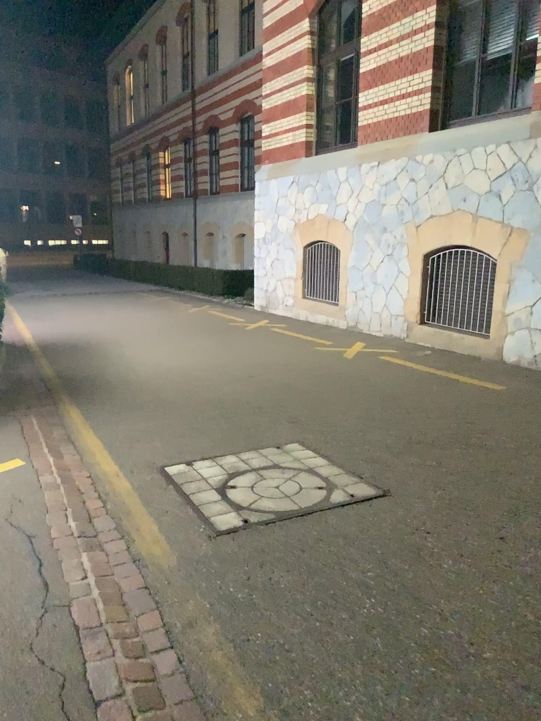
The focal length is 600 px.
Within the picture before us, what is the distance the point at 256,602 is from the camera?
254cm

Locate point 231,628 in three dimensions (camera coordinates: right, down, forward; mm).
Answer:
(-151, 1087, 2377)

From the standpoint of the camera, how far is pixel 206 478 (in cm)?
382

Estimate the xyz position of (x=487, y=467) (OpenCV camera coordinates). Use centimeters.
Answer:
(144, 76, 397)

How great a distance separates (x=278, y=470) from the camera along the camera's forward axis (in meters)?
3.94

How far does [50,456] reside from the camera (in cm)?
422

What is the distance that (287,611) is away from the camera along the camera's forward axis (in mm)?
2480

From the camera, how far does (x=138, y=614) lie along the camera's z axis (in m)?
2.44

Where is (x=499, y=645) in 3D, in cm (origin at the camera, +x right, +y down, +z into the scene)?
(86, 110, 226)

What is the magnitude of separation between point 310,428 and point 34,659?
2.88m

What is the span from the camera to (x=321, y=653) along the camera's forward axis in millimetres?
2234

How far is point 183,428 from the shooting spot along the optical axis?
4773mm

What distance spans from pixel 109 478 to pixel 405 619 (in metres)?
2.16

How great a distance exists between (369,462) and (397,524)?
884 mm

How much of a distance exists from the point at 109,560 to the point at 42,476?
1.24 m

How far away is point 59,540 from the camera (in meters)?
3.01

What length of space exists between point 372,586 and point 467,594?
40cm
